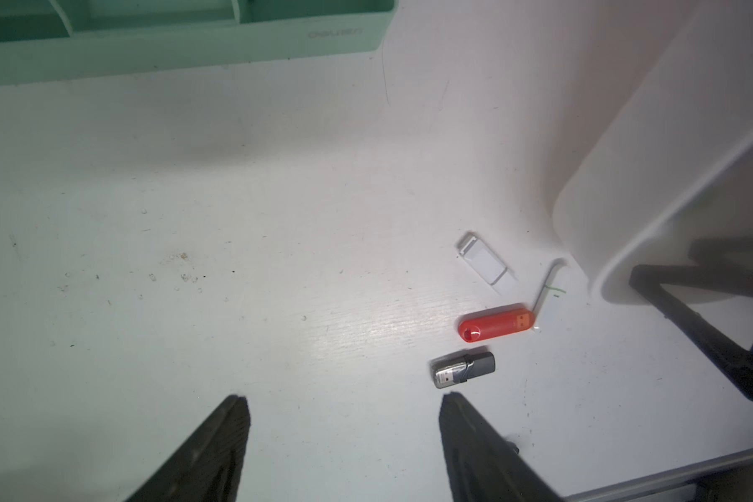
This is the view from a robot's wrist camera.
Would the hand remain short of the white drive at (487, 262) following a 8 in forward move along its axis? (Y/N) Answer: N
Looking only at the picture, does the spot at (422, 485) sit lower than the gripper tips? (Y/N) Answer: Y.
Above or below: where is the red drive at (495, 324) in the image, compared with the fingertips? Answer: The red drive at (495, 324) appears above the fingertips in the image.
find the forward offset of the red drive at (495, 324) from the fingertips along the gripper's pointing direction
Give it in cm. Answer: Looking down the gripper's axis, the fingertips are behind the red drive at (495, 324) by 11.9 cm.
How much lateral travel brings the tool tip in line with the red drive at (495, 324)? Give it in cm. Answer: Centering the tool tip on the red drive at (495, 324) calls for a sideways translation of 12.2 cm right.
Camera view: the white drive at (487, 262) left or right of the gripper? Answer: With the gripper as reference, the white drive at (487, 262) sits to the right.
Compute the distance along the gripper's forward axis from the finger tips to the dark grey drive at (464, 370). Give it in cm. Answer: The approach depth from the fingertips to the dark grey drive at (464, 370) is about 10.7 cm.
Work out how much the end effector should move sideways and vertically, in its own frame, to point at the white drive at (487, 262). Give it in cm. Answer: Aligning the claw with the white drive at (487, 262) in the gripper's frame takes 11.0 cm right and 2.3 cm down.
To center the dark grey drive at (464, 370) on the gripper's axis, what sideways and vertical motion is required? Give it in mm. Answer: The in-plane displacement from the gripper axis to the dark grey drive at (464, 370) amounts to 98 mm right and 106 mm down.
